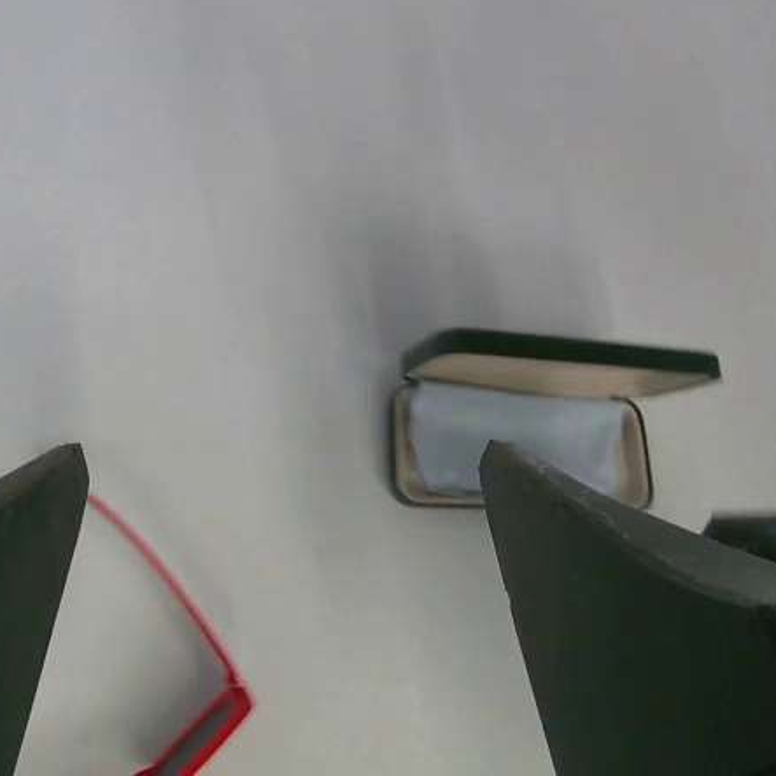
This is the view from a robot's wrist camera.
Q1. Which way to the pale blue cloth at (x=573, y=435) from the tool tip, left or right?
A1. Right.

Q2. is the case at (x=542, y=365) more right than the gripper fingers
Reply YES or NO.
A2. YES.

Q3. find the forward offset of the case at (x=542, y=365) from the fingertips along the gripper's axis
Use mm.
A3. Around 136 mm.

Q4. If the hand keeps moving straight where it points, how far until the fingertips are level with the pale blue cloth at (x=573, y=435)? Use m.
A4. Around 0.146 m.

